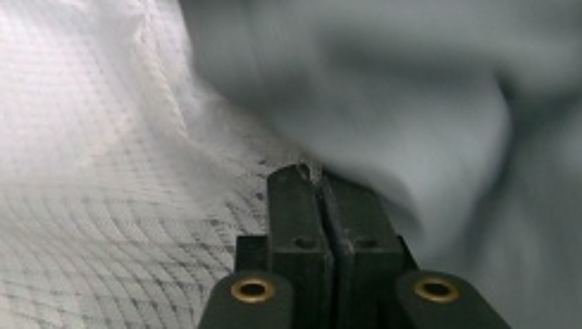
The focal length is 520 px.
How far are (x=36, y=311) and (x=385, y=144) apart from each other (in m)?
0.10

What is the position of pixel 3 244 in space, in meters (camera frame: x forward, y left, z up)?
(0.157, 0.092, -0.025)

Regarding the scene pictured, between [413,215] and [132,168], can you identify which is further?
[132,168]

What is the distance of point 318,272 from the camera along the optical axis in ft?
0.25

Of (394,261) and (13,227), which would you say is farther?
(13,227)

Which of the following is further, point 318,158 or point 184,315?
point 184,315

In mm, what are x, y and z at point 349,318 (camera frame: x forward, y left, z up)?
(76, -8, -23)

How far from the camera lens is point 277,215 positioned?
0.286 feet

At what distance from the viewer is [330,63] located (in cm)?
9.8

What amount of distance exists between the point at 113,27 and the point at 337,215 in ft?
0.59

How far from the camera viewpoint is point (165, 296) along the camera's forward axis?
0.14 meters

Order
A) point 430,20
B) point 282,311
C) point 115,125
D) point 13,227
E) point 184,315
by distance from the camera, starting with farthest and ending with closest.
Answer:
point 115,125 → point 13,227 → point 184,315 → point 430,20 → point 282,311

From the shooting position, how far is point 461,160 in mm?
100

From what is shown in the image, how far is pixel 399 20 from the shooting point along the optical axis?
0.10 metres

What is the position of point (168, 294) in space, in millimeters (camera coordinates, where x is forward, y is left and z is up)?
(138, 34, -35)

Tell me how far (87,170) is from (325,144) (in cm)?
11.0

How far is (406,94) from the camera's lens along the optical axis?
0.330ft

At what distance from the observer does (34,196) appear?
0.17 meters

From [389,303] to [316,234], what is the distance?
0.02m

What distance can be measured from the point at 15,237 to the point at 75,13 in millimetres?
127

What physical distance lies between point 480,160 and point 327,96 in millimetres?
32

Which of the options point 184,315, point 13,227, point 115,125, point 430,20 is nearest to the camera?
point 430,20

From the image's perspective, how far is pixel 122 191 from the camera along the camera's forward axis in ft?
0.54
